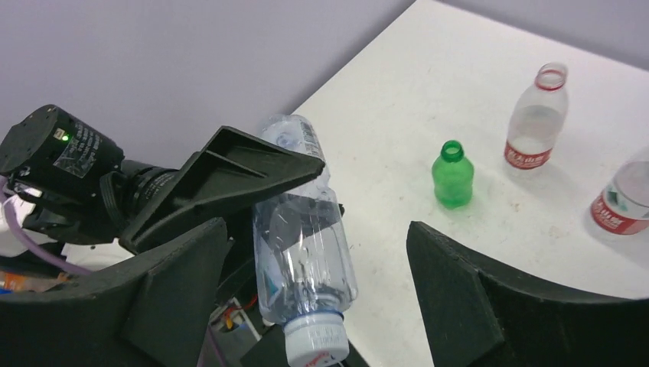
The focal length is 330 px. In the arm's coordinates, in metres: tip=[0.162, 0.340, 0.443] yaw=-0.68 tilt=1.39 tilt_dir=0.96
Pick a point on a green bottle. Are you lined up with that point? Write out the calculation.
Green bottle: at (452, 174)
Where the gripper would land if lowered straight down: (345, 253)
Offset right in the picture ≈ 0.088 m
Offset up in the picture ≈ 0.189 m
Picture right, in the arm's axes = (cos(yaw), sin(yaw)) = (cos(-0.68), sin(-0.68)) = (0.778, -0.629)
Picture up, in the arm's axes = (-sin(yaw), cos(yaw)) = (0.629, 0.778)
Move = offset right × picture right + offset up × picture up = 0.088 × (0.778, -0.629) + 0.189 × (0.629, 0.778) = (0.187, 0.092) m
New position = tip + move = (0.162, 0.340) + (0.187, 0.092) = (0.349, 0.432) m
Distance to move = √(0.187² + 0.092²) = 0.208 m
Lined up (within 0.02 m)? 0.208 ≥ 0.02, so no
